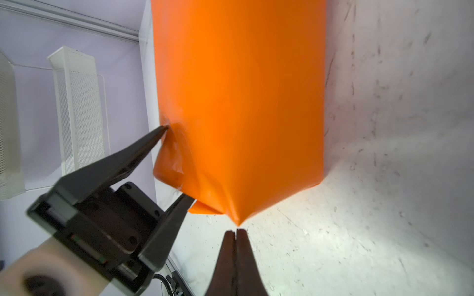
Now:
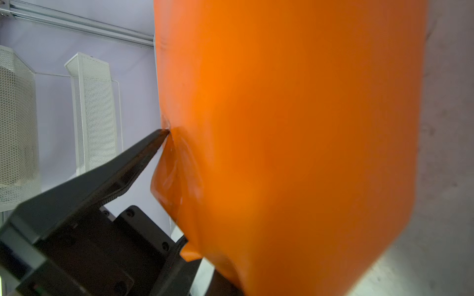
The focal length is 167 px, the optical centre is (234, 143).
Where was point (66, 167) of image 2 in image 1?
[50, 161]
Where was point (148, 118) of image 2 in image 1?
[134, 113]
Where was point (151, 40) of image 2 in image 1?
[136, 35]
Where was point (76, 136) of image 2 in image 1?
[60, 130]
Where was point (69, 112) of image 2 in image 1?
[51, 106]
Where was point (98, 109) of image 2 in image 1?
[84, 103]
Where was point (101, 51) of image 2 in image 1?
[84, 45]
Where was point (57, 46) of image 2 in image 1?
[36, 37]
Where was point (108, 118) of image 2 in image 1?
[95, 112]
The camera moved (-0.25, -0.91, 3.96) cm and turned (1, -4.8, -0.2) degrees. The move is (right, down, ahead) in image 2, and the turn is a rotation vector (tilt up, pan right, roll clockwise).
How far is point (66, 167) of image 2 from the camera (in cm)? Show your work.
Match in image 1: (50, 161)
Lens distortion: small
Corrected for the turn = (50, 161) rotated by (-1, 4.8, 0.2) degrees = (78, 162)
Parallax in x = 78 − 66 = 12 px
Pixels from centre = 78 − 234 = -156 px
Depth = (focal length × move right − pixels from centre × move ahead) ÷ parallax = (167 × (-0.25) − (-156) × 3.96) ÷ 12 = (-41.75 − (-617.76)) ÷ 12 = 576.01 ÷ 12 = 48.0 cm
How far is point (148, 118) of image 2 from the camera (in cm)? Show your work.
Match in image 1: (134, 113)
Lens distortion: small
Corrected for the turn = (134, 113) rotated by (-1, 4.8, 0.2) degrees = (152, 117)
Parallax in x = 152 − 148 = 4 px, too small to triangulate
Estimated depth ≈ 60.6 cm
